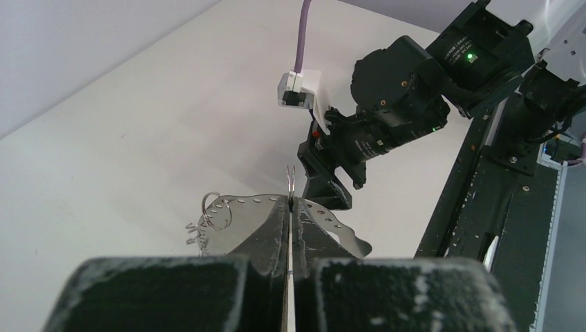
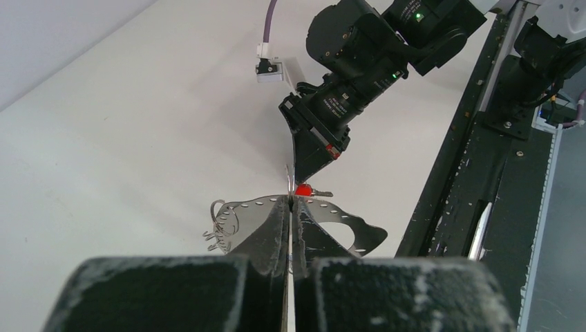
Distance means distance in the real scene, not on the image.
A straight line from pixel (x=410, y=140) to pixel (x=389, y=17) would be 229 mm long.
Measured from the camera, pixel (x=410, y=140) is 491 mm away.
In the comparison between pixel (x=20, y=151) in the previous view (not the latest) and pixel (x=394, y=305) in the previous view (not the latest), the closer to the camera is pixel (x=394, y=305) in the previous view (not the latest).
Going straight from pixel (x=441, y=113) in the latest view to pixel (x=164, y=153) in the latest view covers 478 mm.
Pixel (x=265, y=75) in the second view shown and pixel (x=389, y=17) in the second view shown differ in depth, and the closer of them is pixel (x=389, y=17) in the second view shown.
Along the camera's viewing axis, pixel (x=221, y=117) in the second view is 517 mm out.
